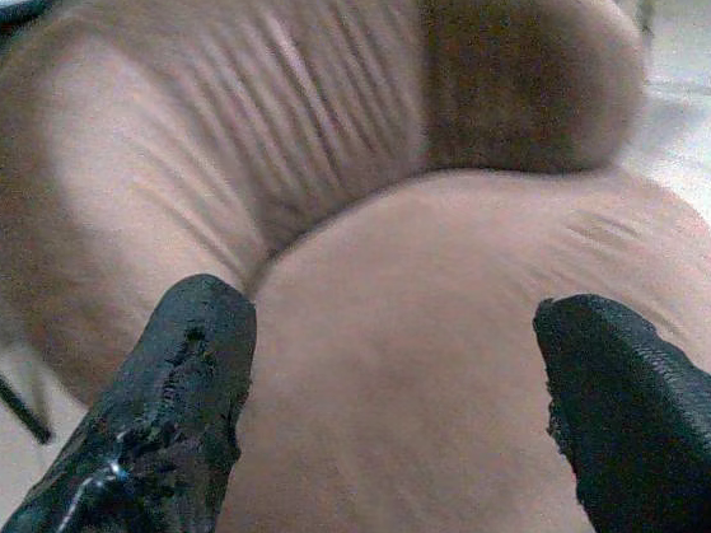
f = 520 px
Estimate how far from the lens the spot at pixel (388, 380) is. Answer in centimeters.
52.0

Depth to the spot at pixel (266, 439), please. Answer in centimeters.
51.1

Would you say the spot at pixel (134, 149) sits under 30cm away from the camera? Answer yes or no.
No

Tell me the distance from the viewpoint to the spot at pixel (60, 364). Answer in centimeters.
39.9

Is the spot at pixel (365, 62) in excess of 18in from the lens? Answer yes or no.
Yes

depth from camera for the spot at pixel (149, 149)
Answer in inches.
21.6

